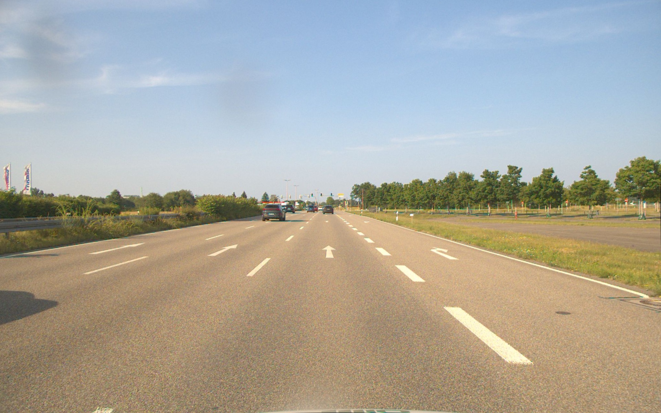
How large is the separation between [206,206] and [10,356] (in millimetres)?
44435

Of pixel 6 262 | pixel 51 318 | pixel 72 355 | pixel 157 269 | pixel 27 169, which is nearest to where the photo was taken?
pixel 72 355

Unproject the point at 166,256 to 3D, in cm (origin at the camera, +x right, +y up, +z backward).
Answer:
(-492, -149, -1611)

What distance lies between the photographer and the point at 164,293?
9.51m

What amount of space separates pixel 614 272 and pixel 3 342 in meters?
11.7

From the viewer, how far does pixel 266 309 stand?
8192mm

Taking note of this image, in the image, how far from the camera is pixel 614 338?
666cm

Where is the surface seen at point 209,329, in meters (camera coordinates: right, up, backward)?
(-1.56, -1.48, -6.85)

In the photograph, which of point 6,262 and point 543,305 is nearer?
point 543,305

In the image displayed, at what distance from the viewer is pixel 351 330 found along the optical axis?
6.87 meters

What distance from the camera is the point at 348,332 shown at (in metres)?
6.80

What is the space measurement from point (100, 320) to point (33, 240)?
14297mm

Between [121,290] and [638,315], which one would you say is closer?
[638,315]

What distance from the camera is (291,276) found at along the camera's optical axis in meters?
11.9

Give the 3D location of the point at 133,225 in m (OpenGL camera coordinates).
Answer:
(-9.81, -1.03, -26.93)

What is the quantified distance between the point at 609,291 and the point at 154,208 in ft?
93.8

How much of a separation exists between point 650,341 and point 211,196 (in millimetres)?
47419

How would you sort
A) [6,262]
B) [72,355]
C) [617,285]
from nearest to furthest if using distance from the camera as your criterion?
[72,355], [617,285], [6,262]

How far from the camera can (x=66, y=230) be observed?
2106cm

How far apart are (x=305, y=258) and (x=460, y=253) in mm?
5471

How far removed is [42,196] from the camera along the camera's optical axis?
56979mm

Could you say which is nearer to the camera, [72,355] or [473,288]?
[72,355]

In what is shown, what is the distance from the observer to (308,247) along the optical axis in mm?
20302
